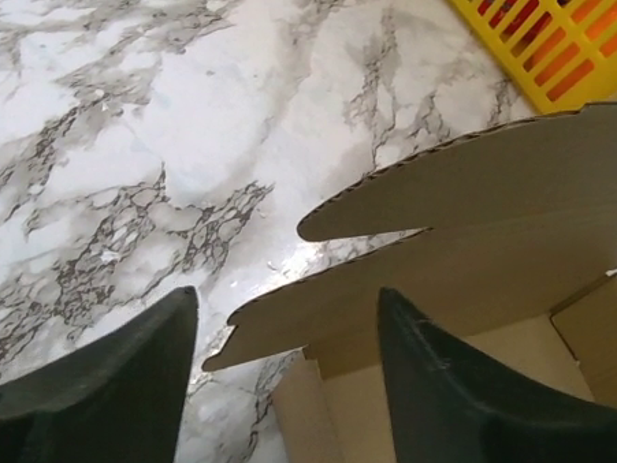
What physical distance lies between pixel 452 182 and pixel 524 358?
0.205 meters

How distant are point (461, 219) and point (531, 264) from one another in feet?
0.254

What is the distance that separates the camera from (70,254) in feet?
0.777

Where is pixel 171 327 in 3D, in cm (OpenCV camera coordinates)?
(-2.9, 2.0, 11.3)

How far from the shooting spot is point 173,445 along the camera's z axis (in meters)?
0.115

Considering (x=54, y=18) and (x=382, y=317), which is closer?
(x=382, y=317)

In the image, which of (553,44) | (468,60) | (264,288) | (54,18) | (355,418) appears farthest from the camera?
(468,60)

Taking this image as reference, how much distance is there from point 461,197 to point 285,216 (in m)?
0.166

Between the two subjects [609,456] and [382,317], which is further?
[382,317]

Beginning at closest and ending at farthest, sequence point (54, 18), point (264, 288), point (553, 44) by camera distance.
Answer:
1. point (264, 288)
2. point (54, 18)
3. point (553, 44)

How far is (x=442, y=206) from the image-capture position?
0.415 feet

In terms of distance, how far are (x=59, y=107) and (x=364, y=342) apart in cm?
19.1

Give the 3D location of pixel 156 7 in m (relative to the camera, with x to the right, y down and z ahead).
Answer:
(-0.092, -0.136, 0.324)

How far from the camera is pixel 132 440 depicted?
0.089 m

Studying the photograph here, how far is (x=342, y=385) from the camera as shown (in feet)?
0.804

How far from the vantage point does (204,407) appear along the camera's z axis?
22.6 centimetres

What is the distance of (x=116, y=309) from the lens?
233mm

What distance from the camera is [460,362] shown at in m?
0.091

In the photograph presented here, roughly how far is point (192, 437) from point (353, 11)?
0.307 metres

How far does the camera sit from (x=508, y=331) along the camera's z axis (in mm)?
291

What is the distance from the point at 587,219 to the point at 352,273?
8.7 centimetres

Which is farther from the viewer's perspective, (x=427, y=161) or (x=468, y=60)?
(x=468, y=60)

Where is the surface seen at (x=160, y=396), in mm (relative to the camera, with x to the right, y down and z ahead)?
(-29, 32, 104)
